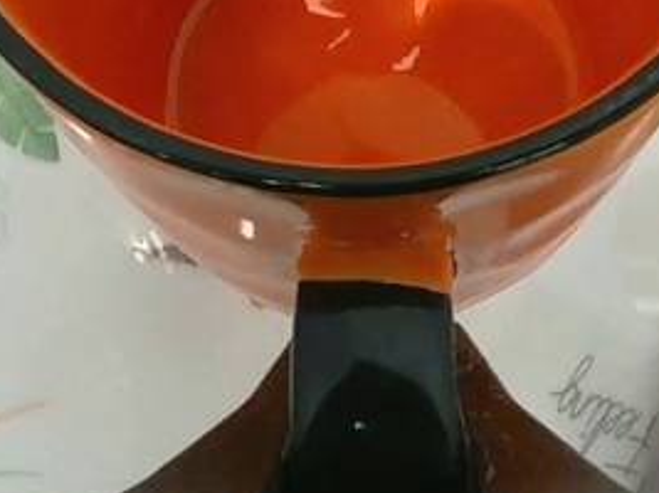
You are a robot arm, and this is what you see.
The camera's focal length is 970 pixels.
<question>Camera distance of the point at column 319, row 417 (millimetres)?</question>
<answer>Maybe 99 mm.</answer>
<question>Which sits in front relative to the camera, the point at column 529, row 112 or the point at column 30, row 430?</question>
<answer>I'd say the point at column 529, row 112.</answer>
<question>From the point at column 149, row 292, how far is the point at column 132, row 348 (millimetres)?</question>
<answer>Roughly 13 mm.</answer>
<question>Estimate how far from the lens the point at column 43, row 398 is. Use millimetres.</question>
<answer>Approximately 211 mm.</answer>
